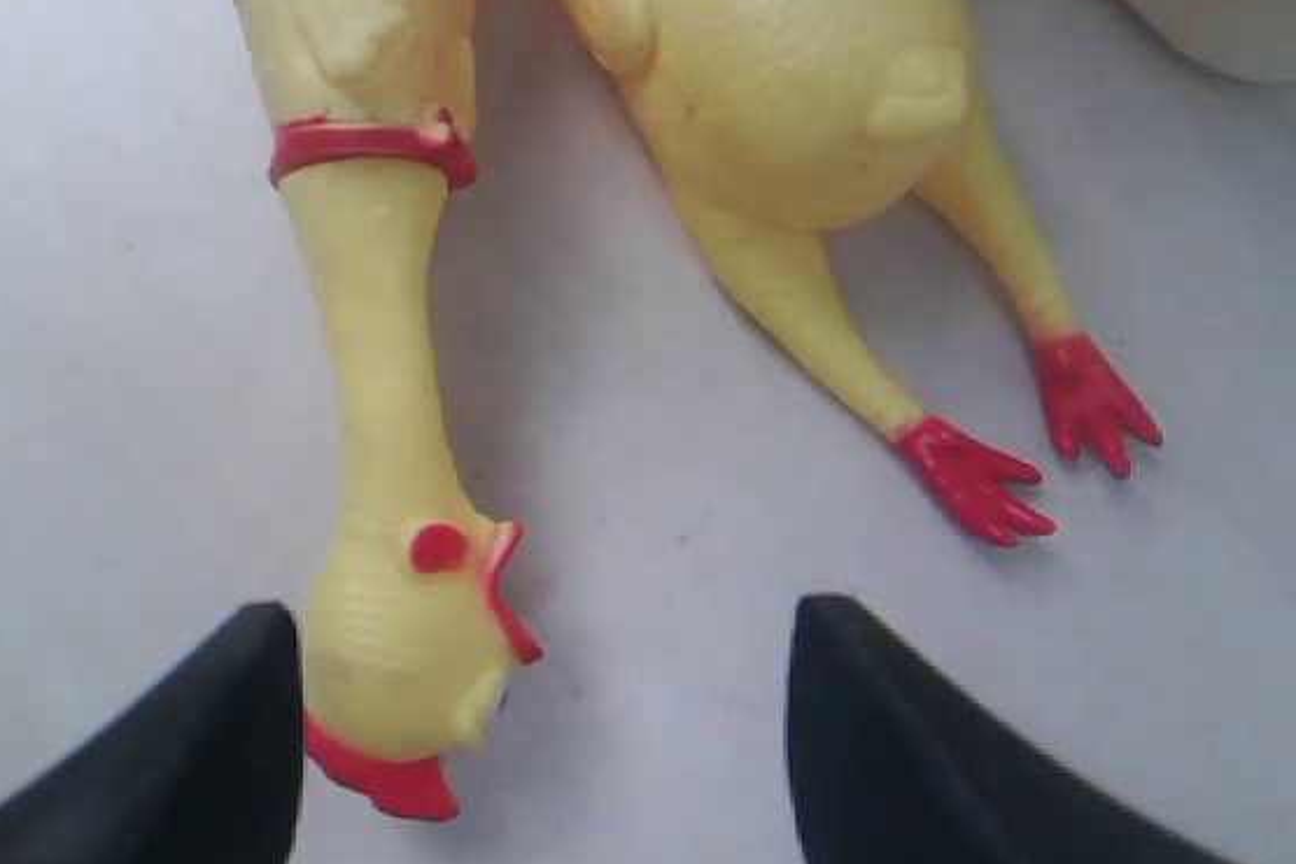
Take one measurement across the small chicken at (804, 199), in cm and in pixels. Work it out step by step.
True size: about 8.8 cm
Edge pixels: (704, 256), (986, 98)
Apparent size = sqrt((986 - 704)^2 + (256 - 98)^2) = 323 px
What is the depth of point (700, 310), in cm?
33.6
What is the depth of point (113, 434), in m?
0.322
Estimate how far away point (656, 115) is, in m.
0.301
